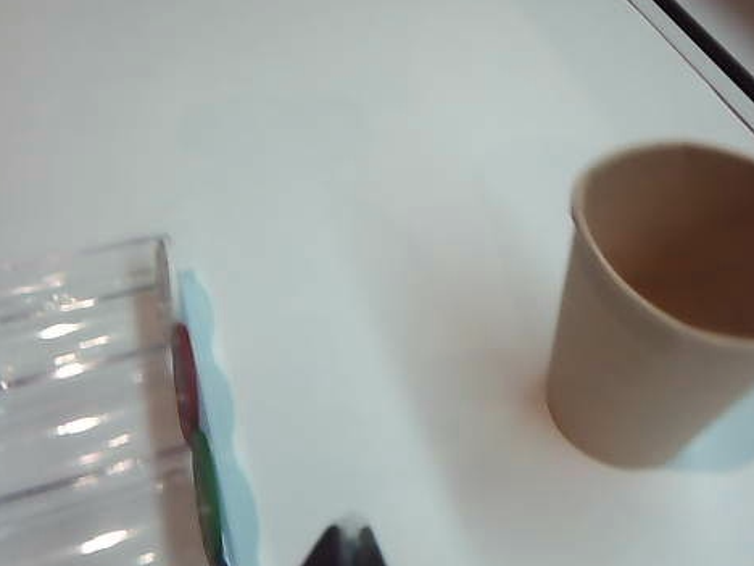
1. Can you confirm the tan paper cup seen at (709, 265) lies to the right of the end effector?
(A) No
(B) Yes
B
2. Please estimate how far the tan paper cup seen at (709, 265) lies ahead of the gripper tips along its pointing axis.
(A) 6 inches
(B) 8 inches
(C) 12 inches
A
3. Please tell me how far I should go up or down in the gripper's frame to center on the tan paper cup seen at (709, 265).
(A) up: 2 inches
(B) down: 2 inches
B
